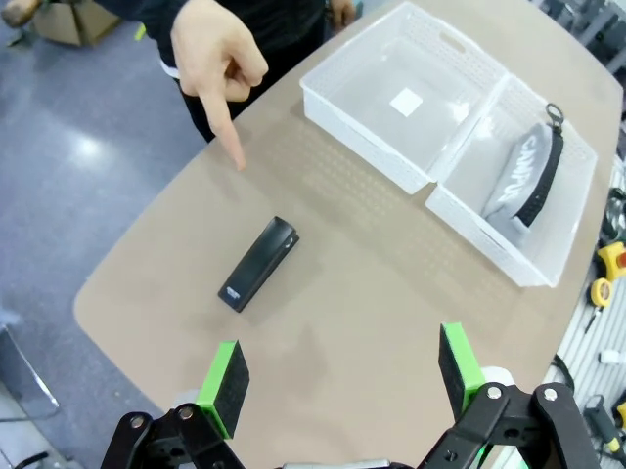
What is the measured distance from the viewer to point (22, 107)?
142.0 cm

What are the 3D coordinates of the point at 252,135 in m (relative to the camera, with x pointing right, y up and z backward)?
(-0.086, 0.146, -0.476)

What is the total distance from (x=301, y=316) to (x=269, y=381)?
3.47 inches

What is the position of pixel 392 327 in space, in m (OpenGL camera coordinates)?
(0.097, -0.109, -0.427)

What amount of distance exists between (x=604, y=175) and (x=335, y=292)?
0.62 metres

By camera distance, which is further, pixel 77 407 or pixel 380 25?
pixel 77 407

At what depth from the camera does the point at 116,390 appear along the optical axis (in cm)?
113.7

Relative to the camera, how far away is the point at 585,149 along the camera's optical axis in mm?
470

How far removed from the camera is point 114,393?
1131mm

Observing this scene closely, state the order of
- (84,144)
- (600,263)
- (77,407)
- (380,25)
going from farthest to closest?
1. (84,144)
2. (77,407)
3. (600,263)
4. (380,25)

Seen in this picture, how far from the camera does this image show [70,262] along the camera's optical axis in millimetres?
1250

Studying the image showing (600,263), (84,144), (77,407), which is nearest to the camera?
(600,263)

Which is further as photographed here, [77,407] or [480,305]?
[77,407]

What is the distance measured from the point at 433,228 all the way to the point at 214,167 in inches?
12.14

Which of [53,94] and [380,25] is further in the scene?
[53,94]

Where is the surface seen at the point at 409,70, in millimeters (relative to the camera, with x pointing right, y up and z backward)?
(160, 286, -539)

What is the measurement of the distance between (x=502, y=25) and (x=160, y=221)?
0.81 meters

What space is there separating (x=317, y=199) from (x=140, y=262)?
24.3 centimetres

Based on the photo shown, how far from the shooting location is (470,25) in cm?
60.7

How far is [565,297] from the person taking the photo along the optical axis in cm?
46.7

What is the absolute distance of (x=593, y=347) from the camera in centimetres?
59.2

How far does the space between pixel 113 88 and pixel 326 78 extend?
1554 millimetres

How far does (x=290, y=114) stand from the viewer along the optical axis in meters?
0.49
